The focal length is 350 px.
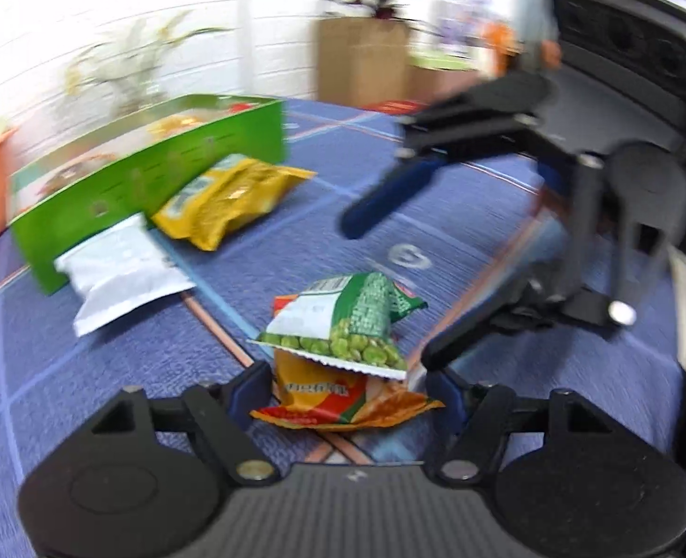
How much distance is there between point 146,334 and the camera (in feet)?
0.59

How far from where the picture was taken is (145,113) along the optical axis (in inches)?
14.64

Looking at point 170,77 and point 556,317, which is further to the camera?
point 170,77

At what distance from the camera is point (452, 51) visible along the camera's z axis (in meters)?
1.24

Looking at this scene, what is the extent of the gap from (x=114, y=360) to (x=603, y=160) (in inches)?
10.24

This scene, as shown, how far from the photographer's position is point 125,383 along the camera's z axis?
0.502ft

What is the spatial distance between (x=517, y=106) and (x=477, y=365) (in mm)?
132

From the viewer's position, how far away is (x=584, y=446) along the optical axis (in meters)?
0.06

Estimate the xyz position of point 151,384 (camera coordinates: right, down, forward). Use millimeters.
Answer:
(-99, 53, 154)

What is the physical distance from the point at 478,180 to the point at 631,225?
26.2 centimetres

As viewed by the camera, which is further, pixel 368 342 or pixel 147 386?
pixel 147 386

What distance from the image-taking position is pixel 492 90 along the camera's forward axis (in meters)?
0.15

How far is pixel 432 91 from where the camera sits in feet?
2.91

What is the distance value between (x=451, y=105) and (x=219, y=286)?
6.74 inches

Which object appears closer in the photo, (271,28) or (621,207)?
(621,207)

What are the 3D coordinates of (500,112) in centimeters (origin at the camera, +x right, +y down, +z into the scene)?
(7.5, -8.1, 14.2)

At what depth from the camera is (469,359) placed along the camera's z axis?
168mm

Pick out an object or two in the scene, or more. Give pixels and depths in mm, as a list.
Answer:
- orange snack packet (344, 402): 123 mm
- white packet (120, 271): 179 mm
- cardboard box (362, 61): 746 mm
- green box (148, 178): 239 mm
- green pea snack packet (349, 324): 118 mm
- yellow packet (226, 199): 230 mm
